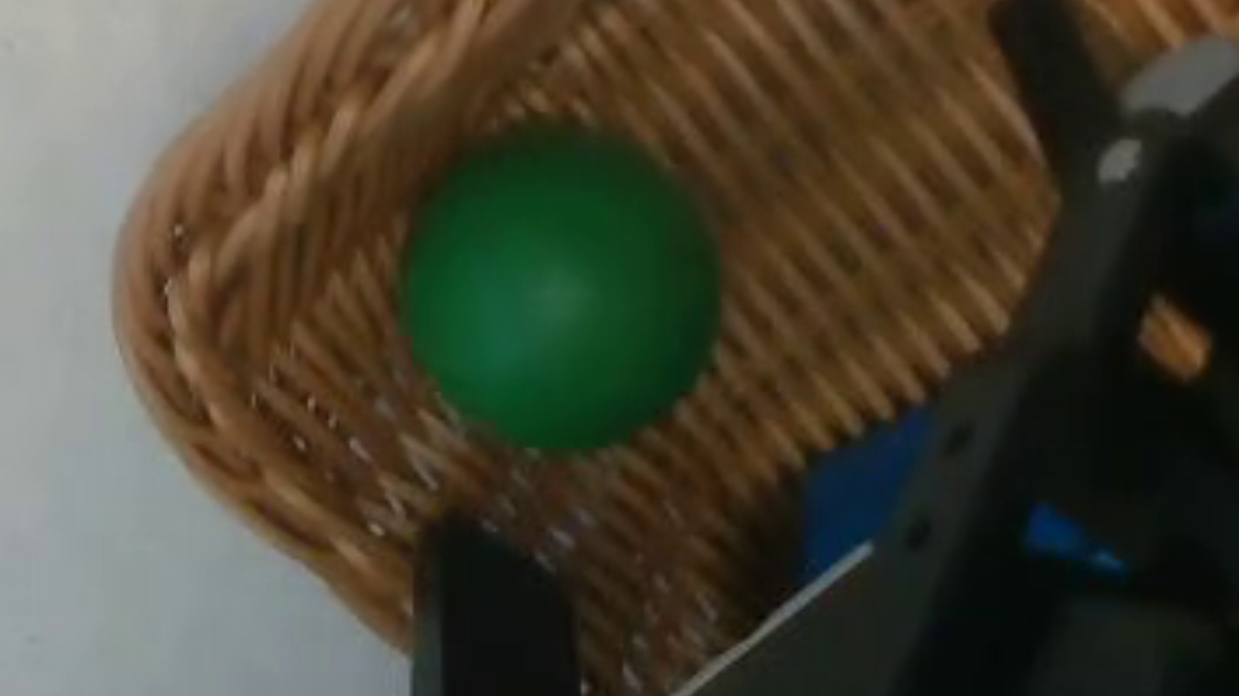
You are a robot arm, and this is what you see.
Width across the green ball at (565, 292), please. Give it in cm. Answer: ~4.3 centimeters
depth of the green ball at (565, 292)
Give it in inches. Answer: ~10.9 inches
